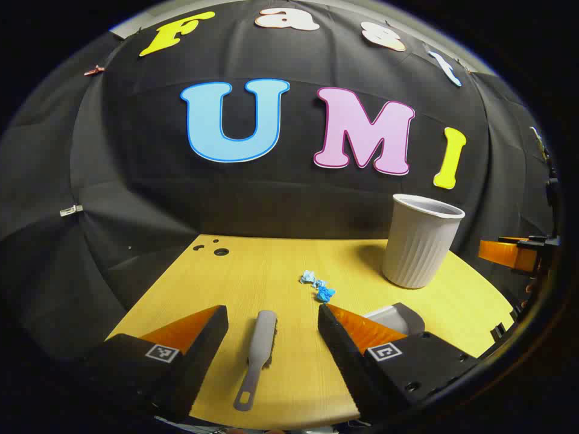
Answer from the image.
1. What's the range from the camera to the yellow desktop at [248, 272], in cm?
51.8 cm
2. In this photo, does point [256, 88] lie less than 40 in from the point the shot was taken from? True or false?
true
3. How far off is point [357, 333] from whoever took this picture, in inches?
3.9 in
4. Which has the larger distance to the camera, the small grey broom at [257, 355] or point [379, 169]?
point [379, 169]
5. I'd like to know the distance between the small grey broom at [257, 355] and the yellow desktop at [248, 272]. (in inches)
12.3 in
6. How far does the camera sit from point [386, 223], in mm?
686 mm
